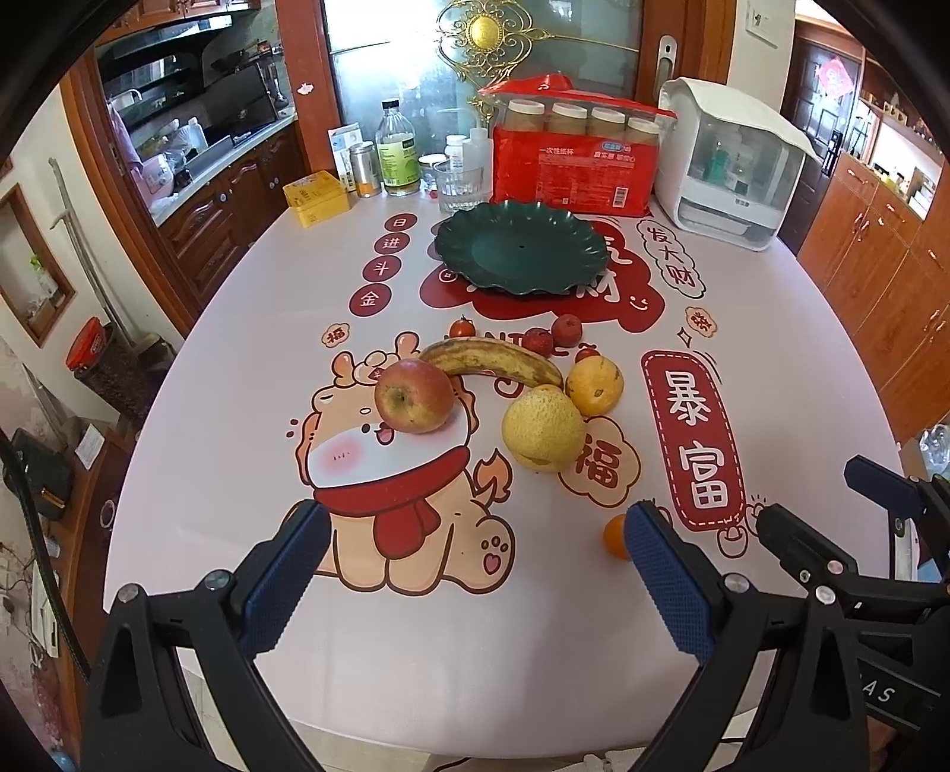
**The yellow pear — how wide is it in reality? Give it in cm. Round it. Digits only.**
6

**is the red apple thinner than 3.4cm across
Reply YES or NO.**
NO

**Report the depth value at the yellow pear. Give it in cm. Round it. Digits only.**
26

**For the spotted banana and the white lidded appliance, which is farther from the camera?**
white lidded appliance

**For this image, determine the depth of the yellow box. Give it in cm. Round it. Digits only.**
54

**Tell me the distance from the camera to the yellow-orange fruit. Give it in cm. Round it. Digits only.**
30

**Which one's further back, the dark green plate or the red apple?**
dark green plate

